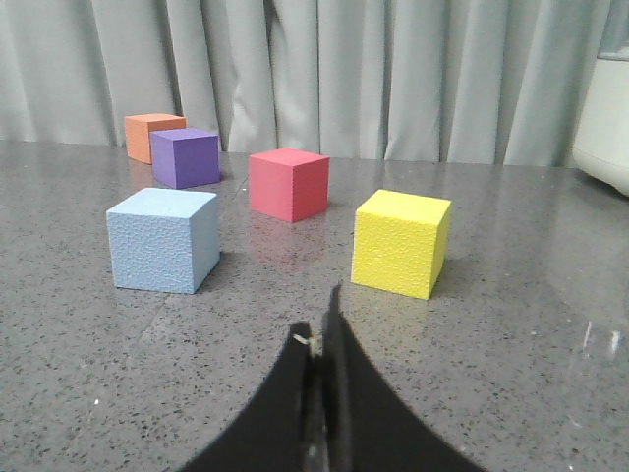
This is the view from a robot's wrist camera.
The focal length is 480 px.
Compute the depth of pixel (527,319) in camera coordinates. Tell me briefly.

Somewhere near 33.5 centimetres.

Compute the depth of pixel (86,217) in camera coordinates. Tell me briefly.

Somewhere near 48.5 centimetres.

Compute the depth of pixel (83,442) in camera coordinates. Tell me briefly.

Somewhere near 22.2 centimetres.

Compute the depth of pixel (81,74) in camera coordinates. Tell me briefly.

Somewhere near 75.2 centimetres.

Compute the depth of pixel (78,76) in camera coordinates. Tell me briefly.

Somewhere near 75.4 centimetres.

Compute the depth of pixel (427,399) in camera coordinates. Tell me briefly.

Somewhere near 25.6 centimetres.

